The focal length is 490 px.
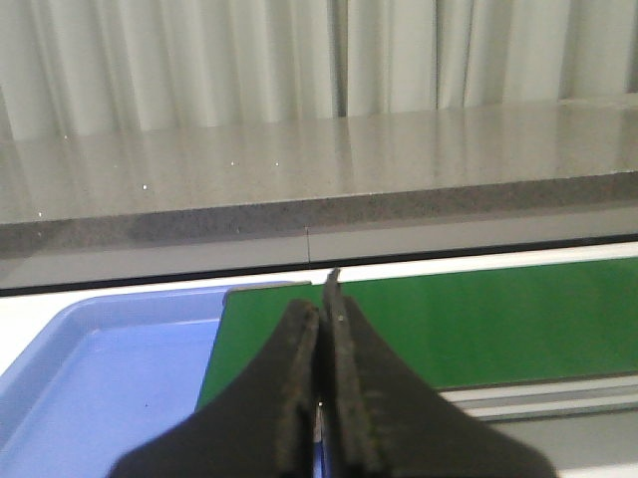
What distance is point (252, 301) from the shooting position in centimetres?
42.0

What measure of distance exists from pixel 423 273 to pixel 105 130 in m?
0.920

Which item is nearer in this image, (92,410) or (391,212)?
(92,410)

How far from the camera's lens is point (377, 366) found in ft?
0.274

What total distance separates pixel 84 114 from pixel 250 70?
402mm

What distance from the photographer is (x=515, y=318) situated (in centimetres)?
36.4

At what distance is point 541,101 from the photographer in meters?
1.190

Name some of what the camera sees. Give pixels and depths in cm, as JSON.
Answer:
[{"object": "blue tray", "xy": [100, 369], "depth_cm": 45.7}]

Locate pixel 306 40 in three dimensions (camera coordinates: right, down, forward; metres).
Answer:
(-0.031, -0.417, 1.157)

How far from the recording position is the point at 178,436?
2.57 inches

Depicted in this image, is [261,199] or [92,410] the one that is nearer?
[92,410]

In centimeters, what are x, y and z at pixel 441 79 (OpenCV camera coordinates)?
(29.7, -33.8, 120.3)

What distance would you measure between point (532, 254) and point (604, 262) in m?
0.193

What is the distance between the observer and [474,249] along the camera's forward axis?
24.89 inches

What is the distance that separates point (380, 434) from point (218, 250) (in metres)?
0.562

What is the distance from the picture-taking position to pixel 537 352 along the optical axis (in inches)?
12.85

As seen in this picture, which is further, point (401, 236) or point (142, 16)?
point (142, 16)

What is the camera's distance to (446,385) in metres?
0.305
